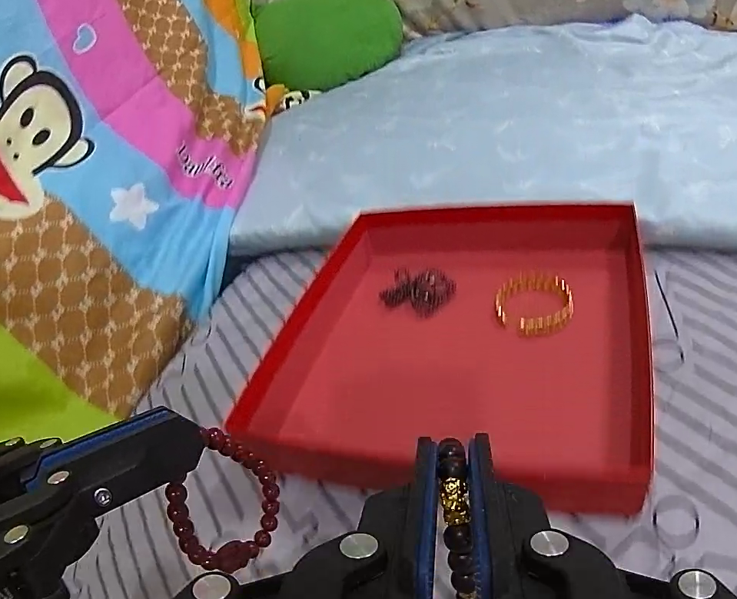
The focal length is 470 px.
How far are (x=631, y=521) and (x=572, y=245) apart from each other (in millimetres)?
236

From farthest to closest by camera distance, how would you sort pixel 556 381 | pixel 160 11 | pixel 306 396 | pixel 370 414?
pixel 160 11, pixel 306 396, pixel 370 414, pixel 556 381

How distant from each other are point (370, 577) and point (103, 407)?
1.416ft

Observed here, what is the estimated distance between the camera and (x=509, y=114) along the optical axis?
1.831 ft

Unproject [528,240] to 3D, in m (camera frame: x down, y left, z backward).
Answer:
(-0.051, -0.131, -0.378)

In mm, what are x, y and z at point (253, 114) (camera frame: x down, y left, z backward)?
(-301, 197, -728)

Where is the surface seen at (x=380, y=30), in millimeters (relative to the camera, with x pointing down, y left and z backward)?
(-601, -2, -946)

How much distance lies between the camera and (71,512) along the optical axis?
92 millimetres

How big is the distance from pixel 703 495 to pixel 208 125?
734 mm

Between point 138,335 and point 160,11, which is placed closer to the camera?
point 138,335

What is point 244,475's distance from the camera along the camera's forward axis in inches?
11.89

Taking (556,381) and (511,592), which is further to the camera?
(556,381)

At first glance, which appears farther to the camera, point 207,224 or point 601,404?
point 207,224

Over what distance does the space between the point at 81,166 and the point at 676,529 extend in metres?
0.631

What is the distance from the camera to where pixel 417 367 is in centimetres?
32.7

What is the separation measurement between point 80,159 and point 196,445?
19.48 inches

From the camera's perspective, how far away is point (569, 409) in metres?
0.258

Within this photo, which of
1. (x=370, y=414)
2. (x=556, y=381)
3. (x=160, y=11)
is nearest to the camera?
(x=556, y=381)

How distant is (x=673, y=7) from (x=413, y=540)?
1.137 meters

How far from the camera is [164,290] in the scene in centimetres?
48.8

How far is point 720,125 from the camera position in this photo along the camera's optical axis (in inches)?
16.39

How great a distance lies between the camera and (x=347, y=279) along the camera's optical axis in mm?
408

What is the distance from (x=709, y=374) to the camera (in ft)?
0.778
